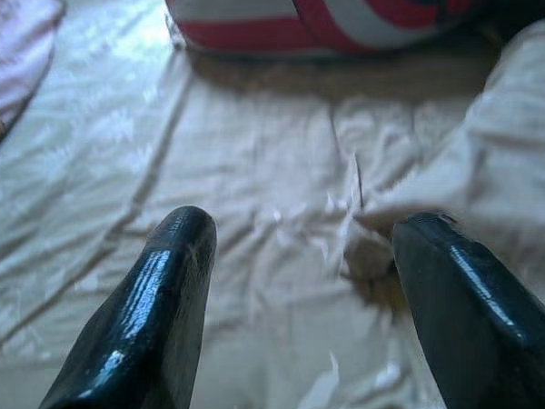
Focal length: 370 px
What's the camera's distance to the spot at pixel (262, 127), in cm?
61.2 cm
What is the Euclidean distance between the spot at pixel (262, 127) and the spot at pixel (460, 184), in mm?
348 mm
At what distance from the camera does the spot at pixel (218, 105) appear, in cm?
65.6 cm
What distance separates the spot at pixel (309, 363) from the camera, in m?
0.356 m
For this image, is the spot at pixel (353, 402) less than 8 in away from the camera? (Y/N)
N
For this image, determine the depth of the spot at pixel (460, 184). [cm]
34.9 cm
